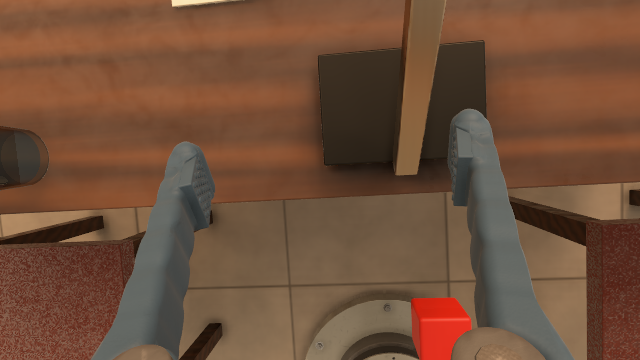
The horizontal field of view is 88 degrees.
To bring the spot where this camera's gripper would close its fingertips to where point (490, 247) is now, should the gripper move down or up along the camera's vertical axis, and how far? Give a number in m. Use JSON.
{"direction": "down", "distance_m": 0.033}

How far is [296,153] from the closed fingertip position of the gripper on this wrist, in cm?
12.9

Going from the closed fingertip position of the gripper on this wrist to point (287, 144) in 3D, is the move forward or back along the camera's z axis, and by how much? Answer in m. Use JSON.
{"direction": "forward", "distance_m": 0.126}

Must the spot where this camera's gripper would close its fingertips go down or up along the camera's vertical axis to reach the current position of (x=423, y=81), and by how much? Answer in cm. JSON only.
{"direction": "up", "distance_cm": 4.4}

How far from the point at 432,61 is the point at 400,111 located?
0.038 meters

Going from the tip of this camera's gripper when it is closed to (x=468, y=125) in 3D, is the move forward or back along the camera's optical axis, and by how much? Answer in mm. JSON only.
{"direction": "back", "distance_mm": 28}

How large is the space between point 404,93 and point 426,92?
1.3 centimetres

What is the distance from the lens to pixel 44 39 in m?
0.315

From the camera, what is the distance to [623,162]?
0.279 m

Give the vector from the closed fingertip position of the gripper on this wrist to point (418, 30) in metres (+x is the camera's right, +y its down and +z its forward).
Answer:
(0.049, -0.065, 0.000)

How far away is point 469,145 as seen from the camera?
137 millimetres

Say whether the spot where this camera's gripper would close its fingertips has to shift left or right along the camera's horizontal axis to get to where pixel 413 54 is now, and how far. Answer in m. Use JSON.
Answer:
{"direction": "right", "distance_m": 0.050}

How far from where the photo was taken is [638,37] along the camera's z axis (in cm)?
27.1

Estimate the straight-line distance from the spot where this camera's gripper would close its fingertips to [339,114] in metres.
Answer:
0.102

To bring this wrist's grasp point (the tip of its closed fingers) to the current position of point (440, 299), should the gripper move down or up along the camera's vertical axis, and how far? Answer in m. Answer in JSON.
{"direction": "down", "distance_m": 0.082}

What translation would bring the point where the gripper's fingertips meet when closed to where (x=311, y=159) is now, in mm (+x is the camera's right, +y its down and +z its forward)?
(-10, -4, 125)

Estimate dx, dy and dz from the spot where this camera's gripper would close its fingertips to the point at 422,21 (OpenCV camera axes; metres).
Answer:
(0.050, -0.068, -0.003)

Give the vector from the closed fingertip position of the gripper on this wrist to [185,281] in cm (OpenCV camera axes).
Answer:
(-5.1, 5.1, -5.6)

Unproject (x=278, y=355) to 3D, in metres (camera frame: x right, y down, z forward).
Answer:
(-0.137, 0.580, 1.103)

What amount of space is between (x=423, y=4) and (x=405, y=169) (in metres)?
0.122
